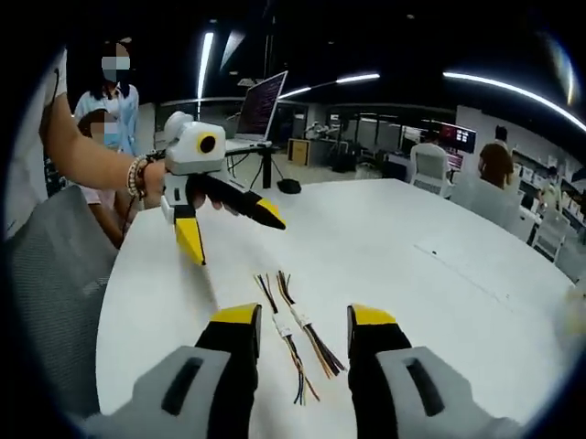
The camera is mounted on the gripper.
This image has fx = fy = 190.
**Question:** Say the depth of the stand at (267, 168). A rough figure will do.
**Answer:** Roughly 0.77 metres.

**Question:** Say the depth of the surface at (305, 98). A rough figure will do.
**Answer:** Roughly 5.13 metres.

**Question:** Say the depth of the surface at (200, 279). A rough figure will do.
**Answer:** Roughly 0.24 metres.

